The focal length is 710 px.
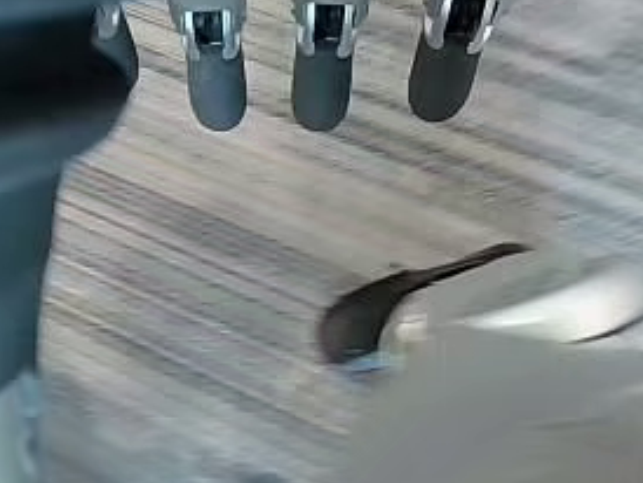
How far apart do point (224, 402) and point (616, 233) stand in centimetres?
34.8

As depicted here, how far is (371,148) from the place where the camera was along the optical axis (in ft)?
1.98

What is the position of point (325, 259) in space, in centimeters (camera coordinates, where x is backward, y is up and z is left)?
(-60.7, -1.5, -0.2)

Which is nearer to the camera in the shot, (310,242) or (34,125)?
(34,125)

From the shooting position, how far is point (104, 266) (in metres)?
0.64

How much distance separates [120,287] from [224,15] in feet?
1.72

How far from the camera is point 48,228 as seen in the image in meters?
0.07

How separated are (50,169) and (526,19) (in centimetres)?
58.2

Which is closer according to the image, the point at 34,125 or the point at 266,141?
the point at 34,125

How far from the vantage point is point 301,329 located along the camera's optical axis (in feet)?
2.00

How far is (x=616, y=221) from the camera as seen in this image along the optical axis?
0.57 m

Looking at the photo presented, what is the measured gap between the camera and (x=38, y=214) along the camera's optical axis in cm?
6.4

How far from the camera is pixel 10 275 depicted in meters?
0.06

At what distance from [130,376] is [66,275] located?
113 mm

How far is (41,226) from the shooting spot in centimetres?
6.5

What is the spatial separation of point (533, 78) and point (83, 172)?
0.40 meters

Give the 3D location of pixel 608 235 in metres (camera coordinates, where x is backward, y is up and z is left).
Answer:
(-0.572, 0.004, -0.221)

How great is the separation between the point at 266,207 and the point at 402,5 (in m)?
0.20

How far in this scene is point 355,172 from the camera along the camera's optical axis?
0.61 meters

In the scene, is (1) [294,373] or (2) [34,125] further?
(1) [294,373]

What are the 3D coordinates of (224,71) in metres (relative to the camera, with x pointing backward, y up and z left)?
(-0.171, 0.041, 0.024)
